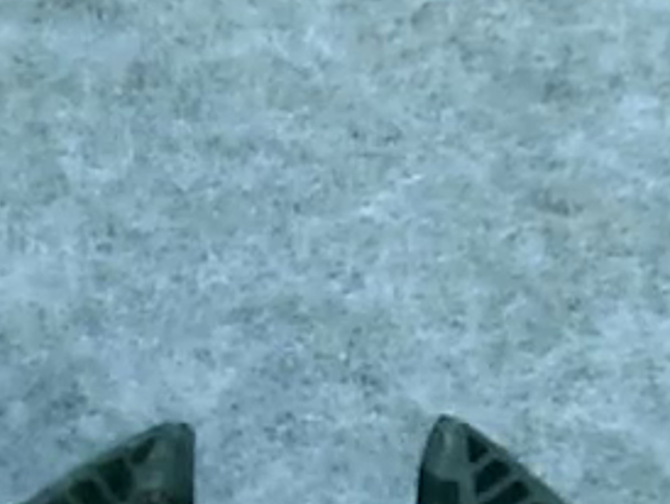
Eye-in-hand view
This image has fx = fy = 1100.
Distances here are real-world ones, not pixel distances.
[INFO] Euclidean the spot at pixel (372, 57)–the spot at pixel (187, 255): 0.04 meters.
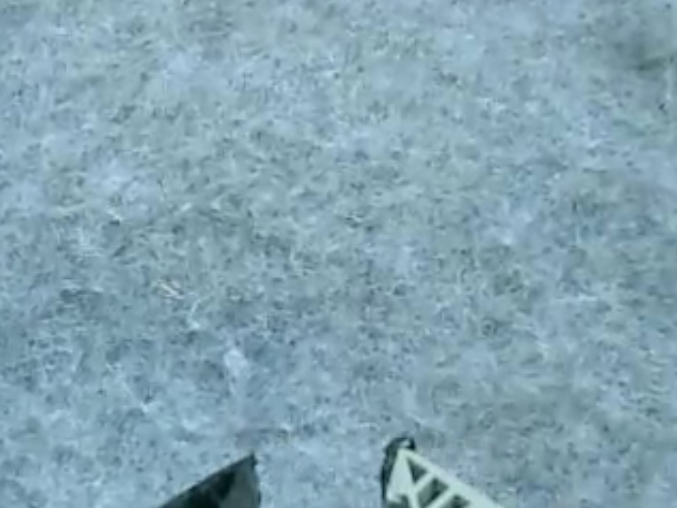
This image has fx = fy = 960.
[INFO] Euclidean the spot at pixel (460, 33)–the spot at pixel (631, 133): 0.04 meters.
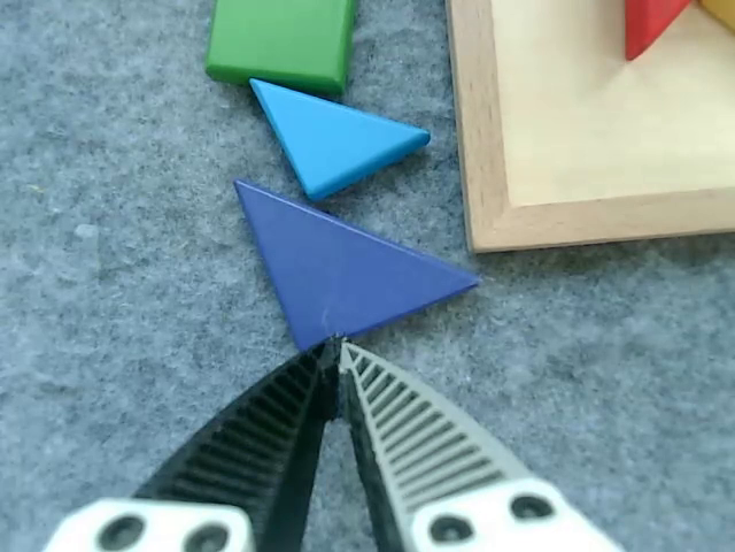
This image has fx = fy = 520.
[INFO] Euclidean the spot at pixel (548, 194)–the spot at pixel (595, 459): 0.07 meters.
